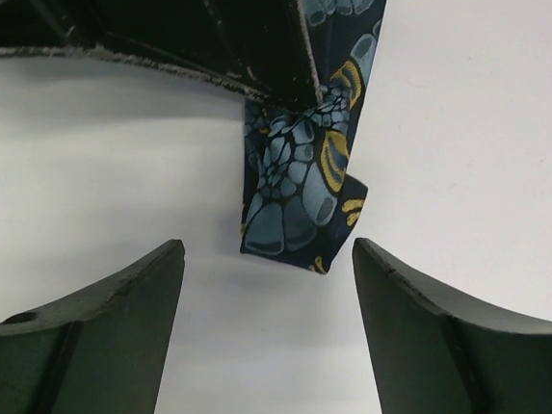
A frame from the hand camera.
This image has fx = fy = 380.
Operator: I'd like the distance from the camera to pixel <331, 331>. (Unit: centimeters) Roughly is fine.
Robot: 17 centimeters.
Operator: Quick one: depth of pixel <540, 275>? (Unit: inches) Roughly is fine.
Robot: 7 inches.
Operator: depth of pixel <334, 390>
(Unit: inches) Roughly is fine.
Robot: 7 inches.
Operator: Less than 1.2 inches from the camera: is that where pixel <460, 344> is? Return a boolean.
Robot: False
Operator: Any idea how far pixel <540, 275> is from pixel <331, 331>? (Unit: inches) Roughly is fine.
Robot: 4 inches.
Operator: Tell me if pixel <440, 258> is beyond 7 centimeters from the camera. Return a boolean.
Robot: True
